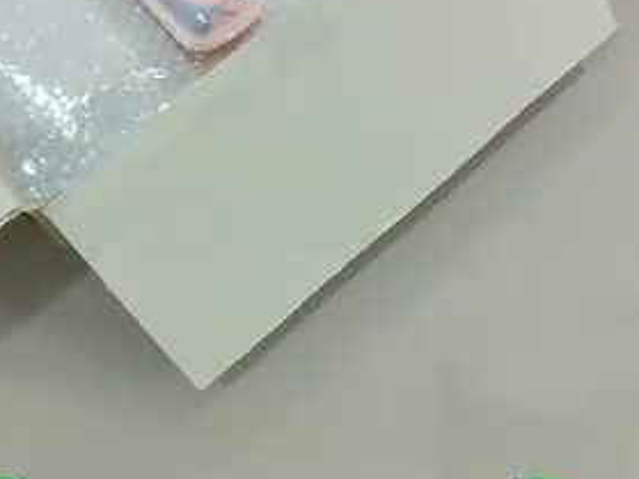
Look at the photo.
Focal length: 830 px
What's the distance to the surface at (35, 367) from the camera position? Answer in centimetres. 44.5 cm
Checking: how far is the surface at (170, 65) from the surface at (108, 175)? Answer in centimetres. 12.4 cm
distance from camera to the surface at (443, 177)? Answer in centimetres. 45.9 cm
